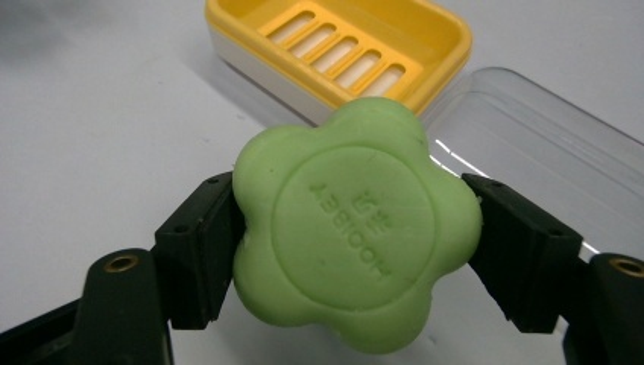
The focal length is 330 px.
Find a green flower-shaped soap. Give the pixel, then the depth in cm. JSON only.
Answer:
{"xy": [357, 238], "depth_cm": 7.2}

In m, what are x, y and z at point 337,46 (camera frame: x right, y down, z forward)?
(0.010, -0.084, 0.203)

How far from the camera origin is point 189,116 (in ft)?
0.587

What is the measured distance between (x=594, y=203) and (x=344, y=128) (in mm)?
169

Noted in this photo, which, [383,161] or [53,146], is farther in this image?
[53,146]

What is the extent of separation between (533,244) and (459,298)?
0.086 meters

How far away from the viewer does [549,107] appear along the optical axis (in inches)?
7.87

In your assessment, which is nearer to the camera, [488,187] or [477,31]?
[488,187]

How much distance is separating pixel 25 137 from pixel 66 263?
75 mm

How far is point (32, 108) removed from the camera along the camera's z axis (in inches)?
6.80

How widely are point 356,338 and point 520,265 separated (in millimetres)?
39

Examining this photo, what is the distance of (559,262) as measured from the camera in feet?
0.219

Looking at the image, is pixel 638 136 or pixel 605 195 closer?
pixel 605 195

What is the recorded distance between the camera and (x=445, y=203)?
2.88 inches

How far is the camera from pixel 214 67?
0.197 metres

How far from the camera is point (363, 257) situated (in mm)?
72

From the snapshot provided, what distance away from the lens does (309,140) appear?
0.075 meters

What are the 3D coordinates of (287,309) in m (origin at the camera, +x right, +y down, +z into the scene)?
(-0.007, 0.028, 0.073)
